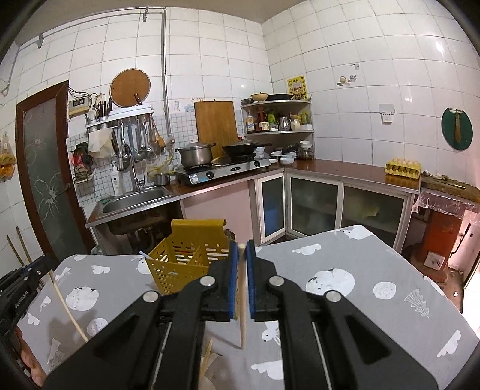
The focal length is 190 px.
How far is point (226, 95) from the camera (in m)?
1.722
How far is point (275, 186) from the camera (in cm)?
153.5
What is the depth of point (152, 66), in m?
1.221
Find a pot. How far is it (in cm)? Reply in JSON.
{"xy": [195, 153], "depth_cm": 127.5}
